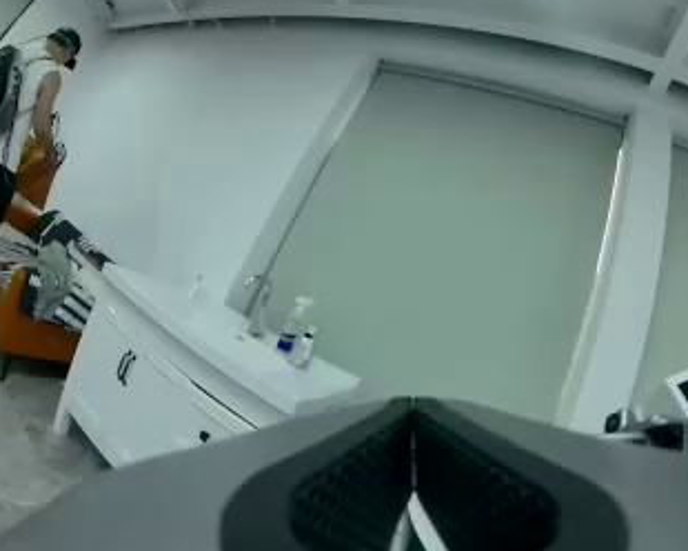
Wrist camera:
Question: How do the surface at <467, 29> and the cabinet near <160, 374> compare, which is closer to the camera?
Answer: The cabinet near <160, 374>

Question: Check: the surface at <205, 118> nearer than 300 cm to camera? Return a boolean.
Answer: True

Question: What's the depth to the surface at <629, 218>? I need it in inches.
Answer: Roughly 43.2 in

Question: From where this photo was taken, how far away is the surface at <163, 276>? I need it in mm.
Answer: Roughly 1879 mm

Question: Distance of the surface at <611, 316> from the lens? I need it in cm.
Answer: Roughly 105.7 cm

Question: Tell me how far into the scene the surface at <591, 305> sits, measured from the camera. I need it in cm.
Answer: Roughly 122.7 cm

